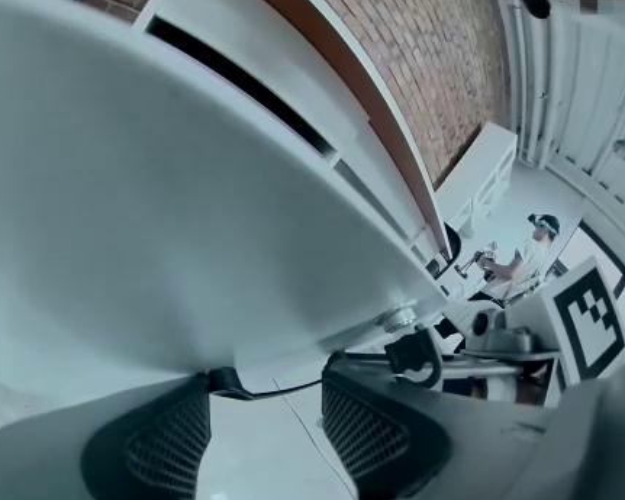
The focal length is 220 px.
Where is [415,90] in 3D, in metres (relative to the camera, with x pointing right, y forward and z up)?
(0.574, 1.028, 0.837)

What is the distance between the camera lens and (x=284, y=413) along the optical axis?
58.9 centimetres

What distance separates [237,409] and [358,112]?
0.752 meters

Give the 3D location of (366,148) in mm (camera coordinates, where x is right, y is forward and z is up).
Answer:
(102, 395, 185)

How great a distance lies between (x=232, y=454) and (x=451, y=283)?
160.3 cm

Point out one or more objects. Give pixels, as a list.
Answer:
- white panel (113, 194)

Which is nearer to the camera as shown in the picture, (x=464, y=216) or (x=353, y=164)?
(x=353, y=164)

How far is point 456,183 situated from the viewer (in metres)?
1.573

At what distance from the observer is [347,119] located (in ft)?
1.055

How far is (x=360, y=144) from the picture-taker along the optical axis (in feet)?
1.246

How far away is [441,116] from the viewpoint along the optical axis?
1.261 metres

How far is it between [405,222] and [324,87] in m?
0.483

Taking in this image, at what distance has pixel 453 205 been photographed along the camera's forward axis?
1.560 m

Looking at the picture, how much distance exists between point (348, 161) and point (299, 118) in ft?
0.447

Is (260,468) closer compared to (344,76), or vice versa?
(344,76)

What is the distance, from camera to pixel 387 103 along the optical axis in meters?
0.265

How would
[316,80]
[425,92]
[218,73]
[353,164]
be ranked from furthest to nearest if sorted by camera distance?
[425,92] → [353,164] → [316,80] → [218,73]

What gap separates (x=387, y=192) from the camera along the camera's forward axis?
20.35 inches
